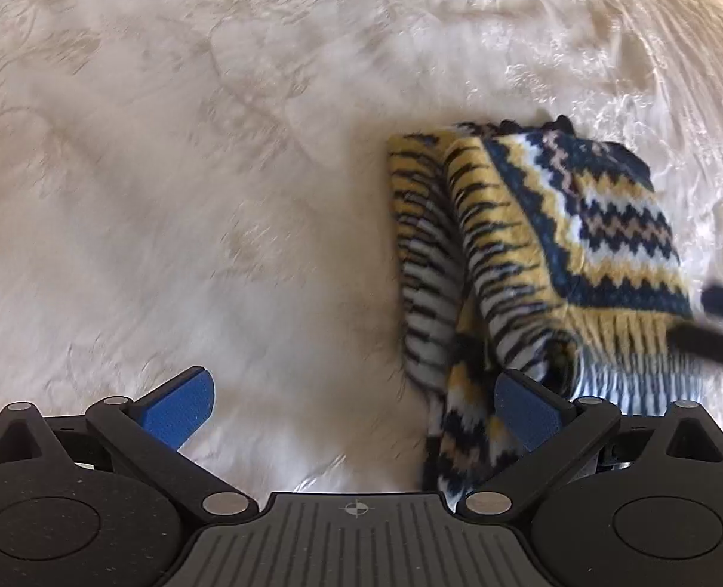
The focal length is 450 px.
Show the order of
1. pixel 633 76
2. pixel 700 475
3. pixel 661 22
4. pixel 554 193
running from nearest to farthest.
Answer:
1. pixel 700 475
2. pixel 554 193
3. pixel 633 76
4. pixel 661 22

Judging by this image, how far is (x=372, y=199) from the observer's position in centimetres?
23.7

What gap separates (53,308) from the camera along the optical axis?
16.4 centimetres

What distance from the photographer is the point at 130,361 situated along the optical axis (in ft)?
0.576

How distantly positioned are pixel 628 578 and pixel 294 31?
315mm

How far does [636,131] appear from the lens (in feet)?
1.165

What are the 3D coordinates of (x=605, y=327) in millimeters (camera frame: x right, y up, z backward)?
(130, -19, -213)

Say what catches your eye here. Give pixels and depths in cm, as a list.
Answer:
- cream bedspread (182, 112): 21.5 cm
- small knitted sweater (540, 255): 21.7 cm

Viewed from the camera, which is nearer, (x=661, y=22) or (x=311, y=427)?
(x=311, y=427)

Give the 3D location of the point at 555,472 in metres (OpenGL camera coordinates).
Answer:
(0.034, -0.032, -0.070)

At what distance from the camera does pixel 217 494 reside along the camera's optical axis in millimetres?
65

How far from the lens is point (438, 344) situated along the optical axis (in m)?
0.218

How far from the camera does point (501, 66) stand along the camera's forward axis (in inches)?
12.33

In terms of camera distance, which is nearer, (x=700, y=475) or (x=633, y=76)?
(x=700, y=475)

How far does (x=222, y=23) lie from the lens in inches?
9.60

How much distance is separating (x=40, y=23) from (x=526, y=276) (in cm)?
33.5

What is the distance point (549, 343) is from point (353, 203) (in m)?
0.122

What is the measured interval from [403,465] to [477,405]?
0.046m
